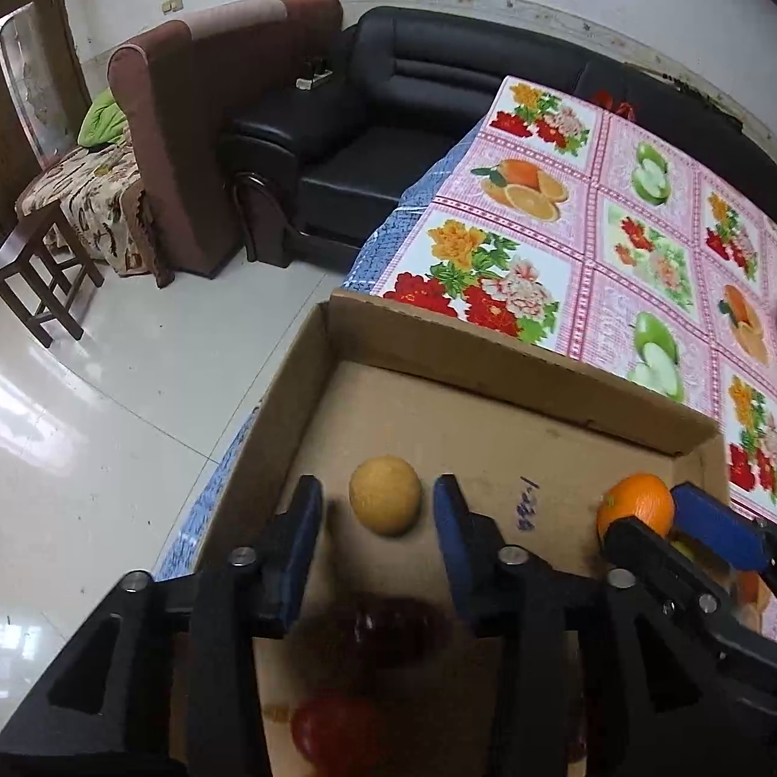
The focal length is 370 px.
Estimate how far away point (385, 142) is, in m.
0.948
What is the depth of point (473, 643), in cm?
10.7
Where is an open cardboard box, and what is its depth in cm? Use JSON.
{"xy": [516, 368], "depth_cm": 13.4}
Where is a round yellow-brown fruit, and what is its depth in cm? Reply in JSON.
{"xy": [385, 502], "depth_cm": 11.6}
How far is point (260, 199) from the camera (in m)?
0.977
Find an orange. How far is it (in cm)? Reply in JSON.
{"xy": [636, 504], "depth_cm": 11.1}
